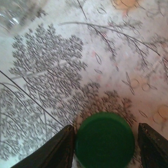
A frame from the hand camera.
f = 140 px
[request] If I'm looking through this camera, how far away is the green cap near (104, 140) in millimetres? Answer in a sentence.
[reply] I'd estimate 88 mm.
